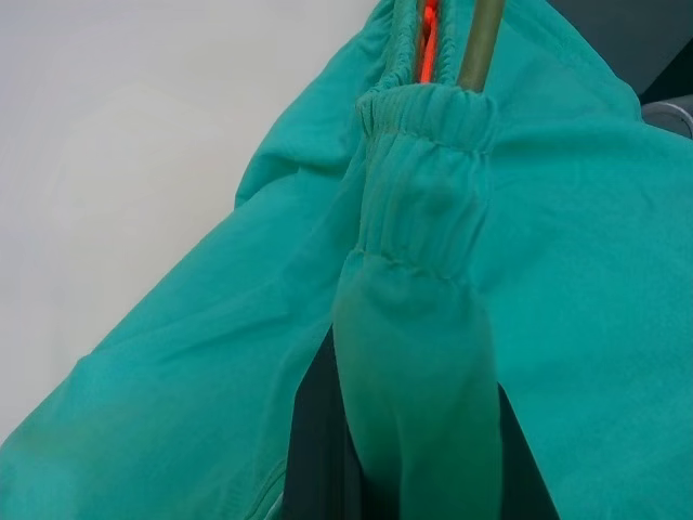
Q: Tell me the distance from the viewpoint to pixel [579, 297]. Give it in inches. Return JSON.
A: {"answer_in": 4.7}
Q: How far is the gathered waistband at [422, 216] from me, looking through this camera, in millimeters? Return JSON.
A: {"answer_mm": 63}
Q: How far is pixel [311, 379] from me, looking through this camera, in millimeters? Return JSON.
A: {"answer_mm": 66}
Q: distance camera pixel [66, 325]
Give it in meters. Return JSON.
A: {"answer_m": 0.202}
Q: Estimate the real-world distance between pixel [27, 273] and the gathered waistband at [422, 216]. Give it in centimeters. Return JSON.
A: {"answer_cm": 23.9}
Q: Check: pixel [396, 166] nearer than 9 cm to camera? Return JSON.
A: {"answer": true}
